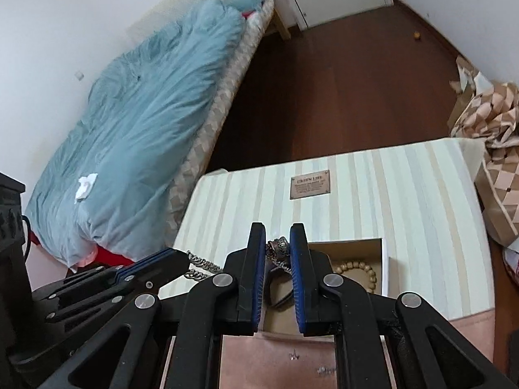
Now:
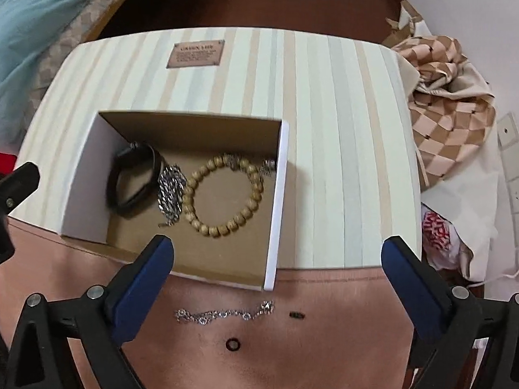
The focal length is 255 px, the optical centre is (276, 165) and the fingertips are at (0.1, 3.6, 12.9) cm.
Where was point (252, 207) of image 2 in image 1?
[369, 293]
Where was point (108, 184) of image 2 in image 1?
[264, 291]
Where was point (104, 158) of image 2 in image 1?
[261, 273]
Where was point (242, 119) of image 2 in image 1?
[356, 241]
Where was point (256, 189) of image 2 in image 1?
[371, 281]
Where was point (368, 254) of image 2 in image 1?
[452, 311]
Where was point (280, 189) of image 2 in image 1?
[385, 282]
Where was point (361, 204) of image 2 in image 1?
[445, 278]
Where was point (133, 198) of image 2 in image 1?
[285, 298]
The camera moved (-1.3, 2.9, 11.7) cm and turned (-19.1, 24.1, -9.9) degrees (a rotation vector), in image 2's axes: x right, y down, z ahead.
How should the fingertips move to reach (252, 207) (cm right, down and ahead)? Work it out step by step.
In image 1: (369, 293)
Lens distortion: too large to triangulate
Depth by eye ~ 22.7 cm
Right of the camera = (x - centre x) * depth / focal length = (252 - 276) * 22.7 / 255 = -2.1 cm
Down from the camera = (y - centre y) * depth / focal length = (207 - 165) * 22.7 / 255 = 3.7 cm
From the fingertips = (right, down, depth) - fingertips = (-2.1, 3.7, 22.7) - (0.1, 3.6, 12.9) = (-2.2, 0.1, 9.8) cm
Between the fingers? no
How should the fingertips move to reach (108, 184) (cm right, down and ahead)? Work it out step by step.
In image 1: (264, 291)
Lens distortion: too large to triangulate
Depth by eye ~ 21.6 cm
Right of the camera ~ -17.0 cm
Down from the camera ~ 1.9 cm
From the fingertips = (right, down, depth) - fingertips = (-17.0, 1.9, 21.6) - (0.1, 3.6, 12.9) = (-17.1, -1.7, 8.7) cm
Between the fingers? no
